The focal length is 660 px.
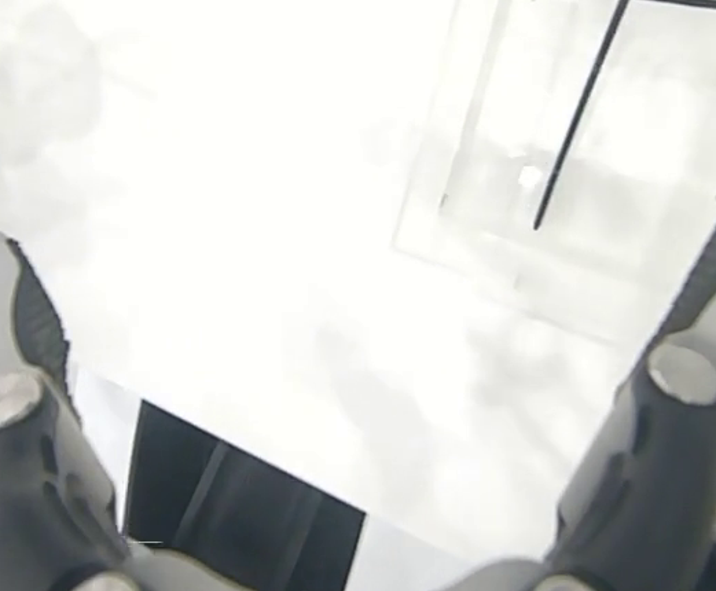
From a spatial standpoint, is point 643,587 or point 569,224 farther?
point 569,224

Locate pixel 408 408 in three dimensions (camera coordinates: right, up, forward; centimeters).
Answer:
(2.2, -4.1, 25.3)

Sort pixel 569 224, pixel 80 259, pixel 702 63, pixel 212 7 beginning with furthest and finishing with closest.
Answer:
pixel 80 259
pixel 212 7
pixel 569 224
pixel 702 63

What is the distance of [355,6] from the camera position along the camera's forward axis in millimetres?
208

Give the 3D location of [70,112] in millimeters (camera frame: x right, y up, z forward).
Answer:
(-131, 87, 275)

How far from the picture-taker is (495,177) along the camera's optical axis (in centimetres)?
20.9

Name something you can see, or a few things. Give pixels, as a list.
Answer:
- clear block (652, 256)

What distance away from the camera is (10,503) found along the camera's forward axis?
0.075 m

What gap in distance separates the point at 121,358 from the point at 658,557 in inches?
11.06

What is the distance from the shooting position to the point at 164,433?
735mm

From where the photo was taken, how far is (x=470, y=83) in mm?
202

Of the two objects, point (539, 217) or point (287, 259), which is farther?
point (287, 259)

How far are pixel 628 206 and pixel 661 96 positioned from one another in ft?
0.116

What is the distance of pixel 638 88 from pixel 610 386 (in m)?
0.100

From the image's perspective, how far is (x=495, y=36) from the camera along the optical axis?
194 millimetres

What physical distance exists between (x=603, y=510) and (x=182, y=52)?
0.760 feet

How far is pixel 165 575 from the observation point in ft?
0.225

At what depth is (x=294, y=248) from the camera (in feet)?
0.819
